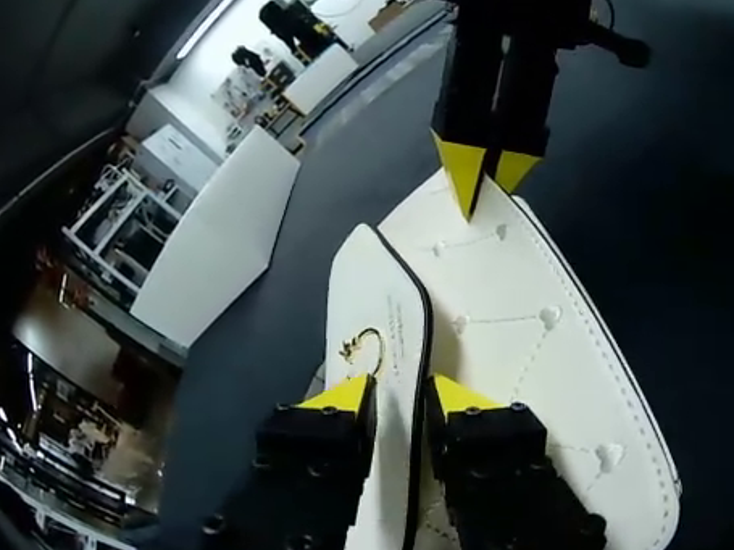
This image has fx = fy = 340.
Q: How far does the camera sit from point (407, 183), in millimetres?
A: 346 mm.
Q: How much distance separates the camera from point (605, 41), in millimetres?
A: 108 mm.
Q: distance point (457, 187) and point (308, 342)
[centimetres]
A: 20.8 cm.
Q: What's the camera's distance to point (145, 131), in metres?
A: 4.415 m.
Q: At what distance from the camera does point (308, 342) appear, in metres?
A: 0.306 m.
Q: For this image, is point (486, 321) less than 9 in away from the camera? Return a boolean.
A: True
